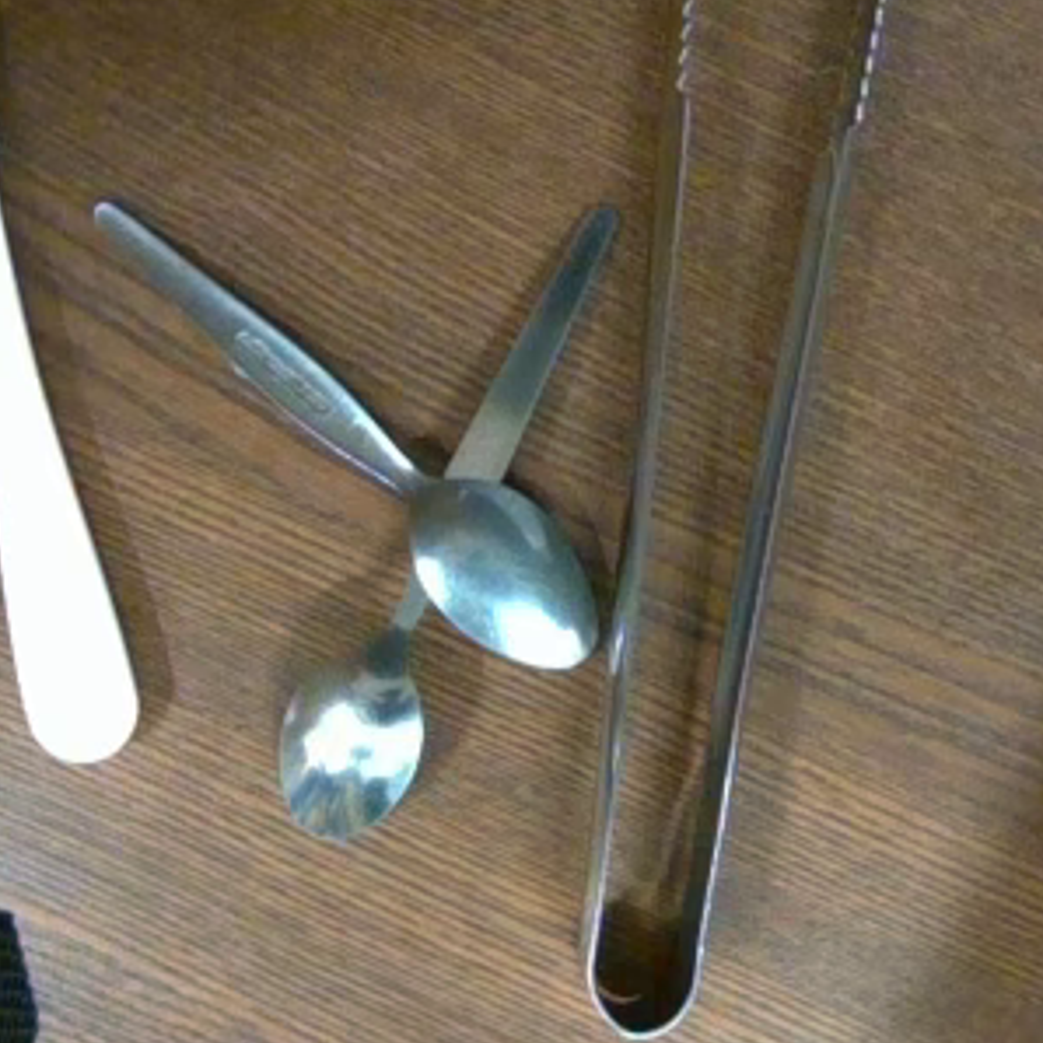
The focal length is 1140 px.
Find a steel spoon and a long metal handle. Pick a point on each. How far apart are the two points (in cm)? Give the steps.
Steel spoon: at (495, 558), depth ~ 22.0 cm
Long metal handle: at (271, 362), depth ~ 22.9 cm
Gap in the image plane ~ 6.1 cm
Depth gap = 22.9 - 22.0 = 0.9 cm
Total distance = sqrt(gap in the image plane**2 + depth gap**2) = sqrt(6.1**2 + 0.9**2) = 6.2 cm
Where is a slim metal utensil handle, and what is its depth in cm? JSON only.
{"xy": [645, 1013], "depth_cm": 22.9}
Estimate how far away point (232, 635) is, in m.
0.23
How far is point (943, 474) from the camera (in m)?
0.23
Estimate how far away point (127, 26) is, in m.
0.23
